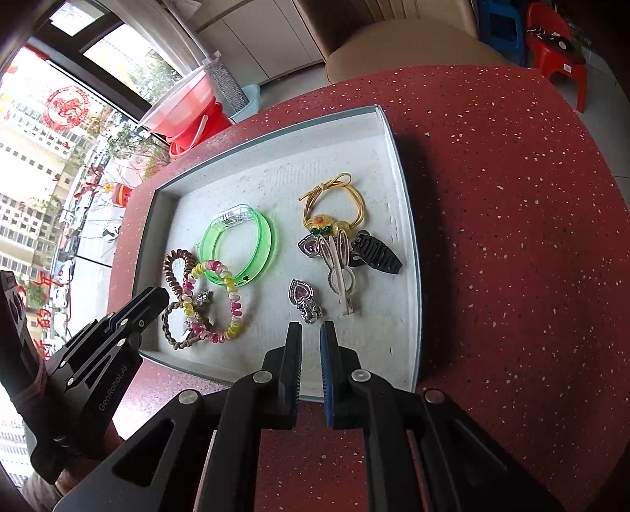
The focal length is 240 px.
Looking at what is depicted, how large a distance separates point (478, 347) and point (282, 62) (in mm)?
1584

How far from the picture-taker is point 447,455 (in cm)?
4.2

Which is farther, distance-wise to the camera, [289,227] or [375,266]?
[289,227]

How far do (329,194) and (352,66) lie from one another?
18.01 inches

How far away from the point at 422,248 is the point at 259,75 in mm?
1564

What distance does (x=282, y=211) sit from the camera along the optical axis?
20.6cm

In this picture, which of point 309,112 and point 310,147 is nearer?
point 310,147

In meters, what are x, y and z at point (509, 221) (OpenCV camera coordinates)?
(0.148, -0.035, 0.130)

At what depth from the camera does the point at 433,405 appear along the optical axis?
62 millimetres

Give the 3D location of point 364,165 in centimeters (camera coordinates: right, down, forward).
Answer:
(4.7, -8.6, 18.6)

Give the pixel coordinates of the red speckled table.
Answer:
(512, 197)

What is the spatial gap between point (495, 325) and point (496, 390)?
4.5cm

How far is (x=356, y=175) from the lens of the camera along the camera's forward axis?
0.611 feet

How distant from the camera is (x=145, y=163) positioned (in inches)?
95.82

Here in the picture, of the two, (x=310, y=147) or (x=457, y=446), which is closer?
(x=457, y=446)

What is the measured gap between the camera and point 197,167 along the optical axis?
9.25 inches

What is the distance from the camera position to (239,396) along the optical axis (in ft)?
0.22

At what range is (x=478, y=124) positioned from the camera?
15.3cm
